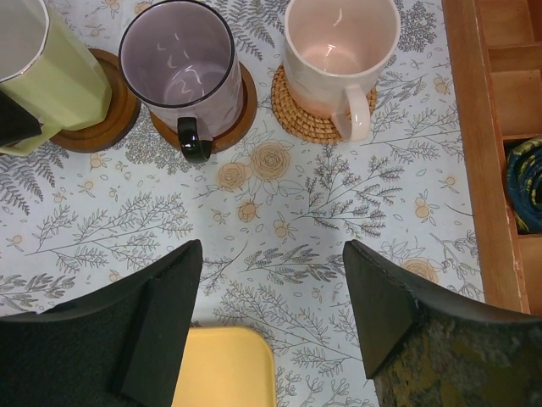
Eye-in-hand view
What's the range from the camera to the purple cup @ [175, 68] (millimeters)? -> 311
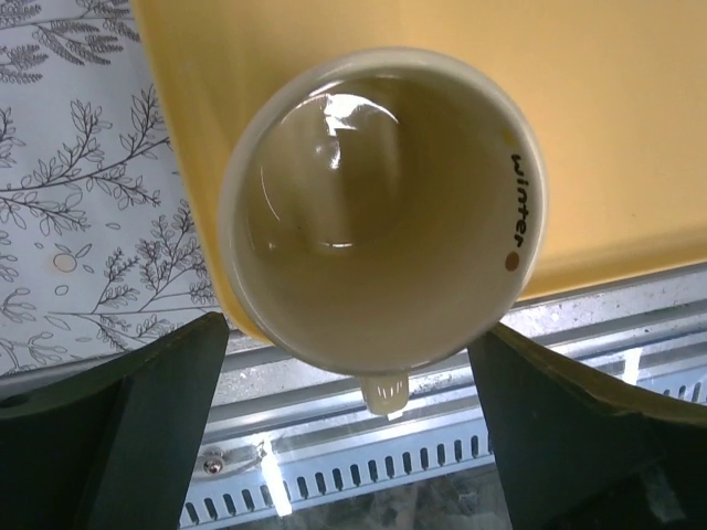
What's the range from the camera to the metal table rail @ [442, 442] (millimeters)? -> 262
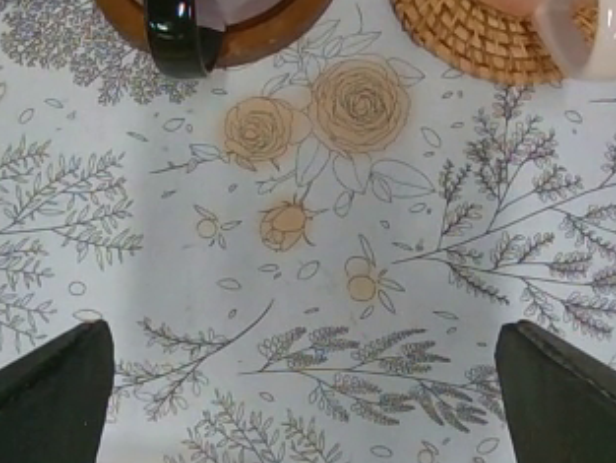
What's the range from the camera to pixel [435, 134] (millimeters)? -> 303
